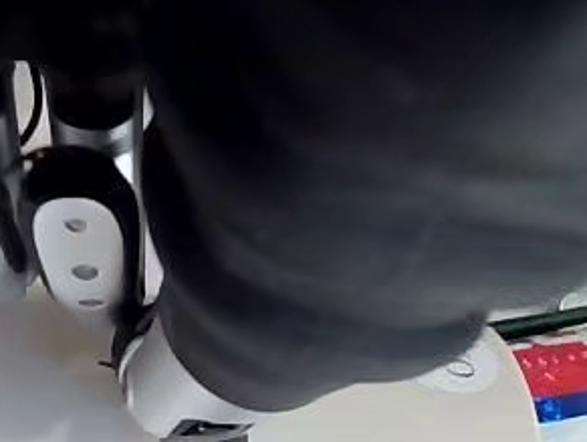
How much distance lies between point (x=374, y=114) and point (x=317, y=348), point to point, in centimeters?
3.6

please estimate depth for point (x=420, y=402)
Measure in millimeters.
142

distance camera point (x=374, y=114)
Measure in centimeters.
6.0

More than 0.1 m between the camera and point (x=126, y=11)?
No.

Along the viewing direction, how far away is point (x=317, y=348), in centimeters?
8.3

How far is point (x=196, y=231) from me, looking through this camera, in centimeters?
7.6

